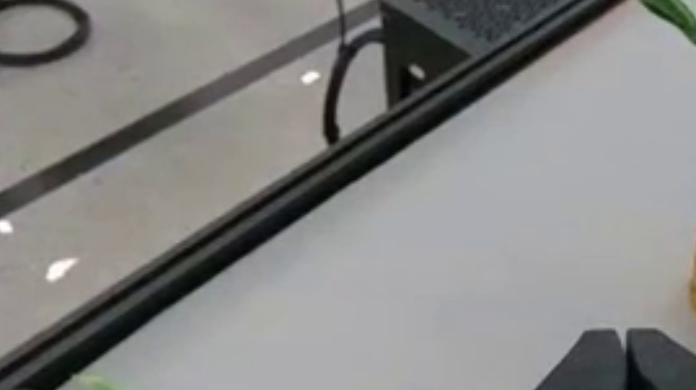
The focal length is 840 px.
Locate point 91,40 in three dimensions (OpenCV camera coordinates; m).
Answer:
(-0.592, -0.369, 2.220)

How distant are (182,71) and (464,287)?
1735mm

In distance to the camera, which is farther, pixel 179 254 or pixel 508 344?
pixel 179 254

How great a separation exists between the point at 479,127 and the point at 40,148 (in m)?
1.54

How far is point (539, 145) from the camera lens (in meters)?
0.54

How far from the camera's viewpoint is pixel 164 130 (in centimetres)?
194.9

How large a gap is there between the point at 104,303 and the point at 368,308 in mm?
128

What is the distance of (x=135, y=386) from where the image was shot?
42.8 centimetres

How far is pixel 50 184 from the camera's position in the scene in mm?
1833

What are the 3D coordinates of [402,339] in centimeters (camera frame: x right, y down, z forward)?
(2.9, 7.5, 43.5)

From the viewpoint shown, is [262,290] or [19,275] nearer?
[262,290]

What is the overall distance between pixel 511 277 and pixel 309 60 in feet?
5.60

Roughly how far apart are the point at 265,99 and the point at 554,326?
5.340ft

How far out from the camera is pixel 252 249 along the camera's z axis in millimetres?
487

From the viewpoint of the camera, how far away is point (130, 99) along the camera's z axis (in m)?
2.04

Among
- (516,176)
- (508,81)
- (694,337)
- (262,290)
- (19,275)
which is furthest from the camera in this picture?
(19,275)

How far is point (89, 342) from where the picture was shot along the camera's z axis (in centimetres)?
43.4

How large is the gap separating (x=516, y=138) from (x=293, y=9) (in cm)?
181.5

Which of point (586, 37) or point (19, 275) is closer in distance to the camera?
point (586, 37)

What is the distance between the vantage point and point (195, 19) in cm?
227.5

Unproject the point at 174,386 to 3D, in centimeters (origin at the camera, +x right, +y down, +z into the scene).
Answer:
(-8.0, 9.2, 42.6)

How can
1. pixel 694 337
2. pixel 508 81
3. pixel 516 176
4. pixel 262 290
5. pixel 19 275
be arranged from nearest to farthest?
1. pixel 694 337
2. pixel 262 290
3. pixel 516 176
4. pixel 508 81
5. pixel 19 275

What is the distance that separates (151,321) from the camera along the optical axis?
457mm
